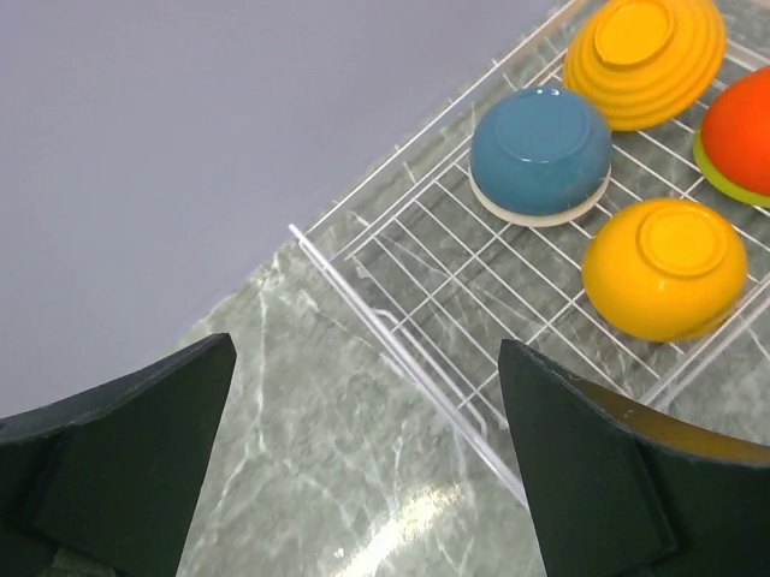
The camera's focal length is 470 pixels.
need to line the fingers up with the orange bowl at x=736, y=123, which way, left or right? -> right
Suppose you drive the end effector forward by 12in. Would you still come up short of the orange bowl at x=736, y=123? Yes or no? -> no
